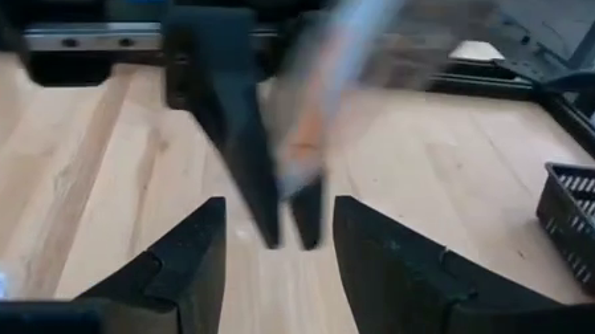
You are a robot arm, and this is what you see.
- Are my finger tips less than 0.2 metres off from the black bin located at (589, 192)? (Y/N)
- N
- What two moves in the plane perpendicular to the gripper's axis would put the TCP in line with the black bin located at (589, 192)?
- right by 0.307 metres / down by 0.124 metres
